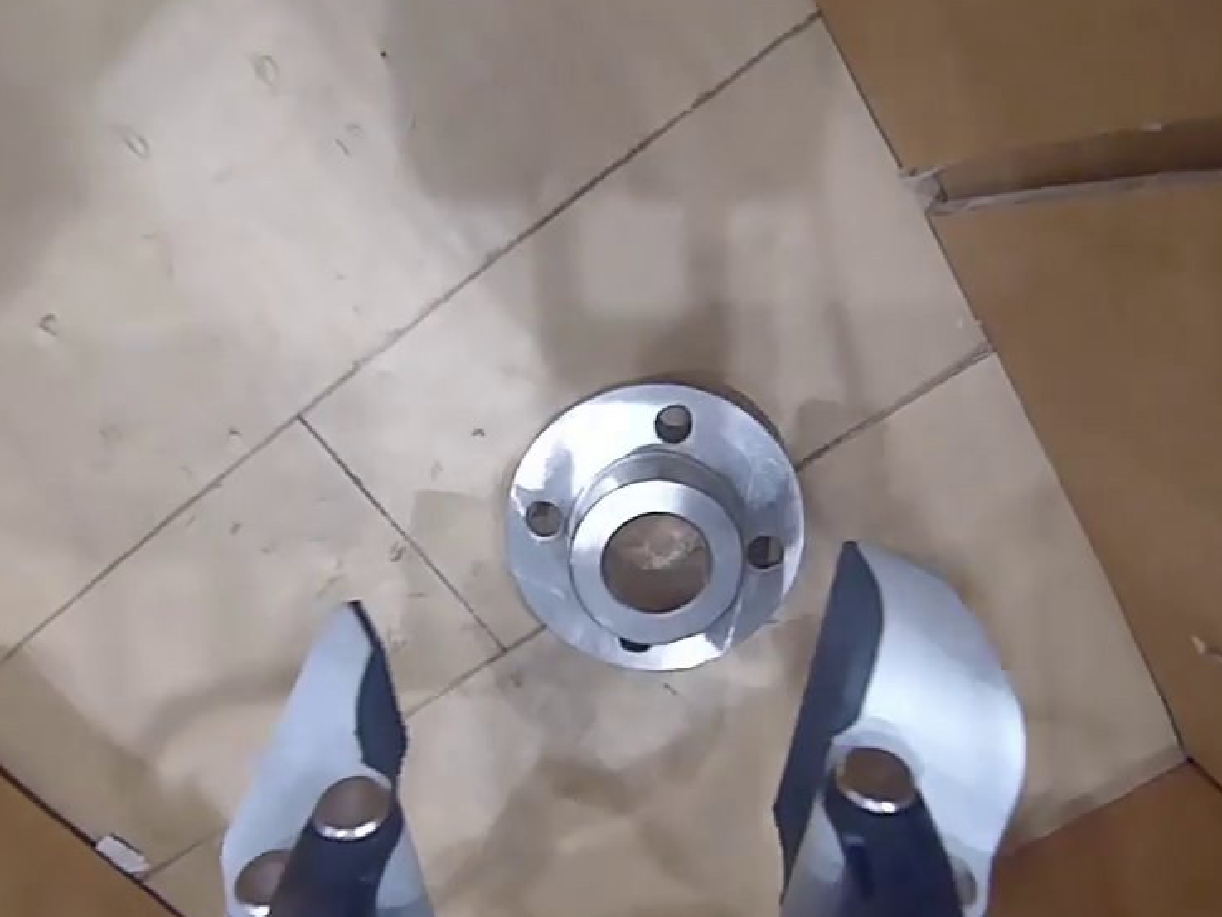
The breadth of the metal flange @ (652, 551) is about 5.5cm.
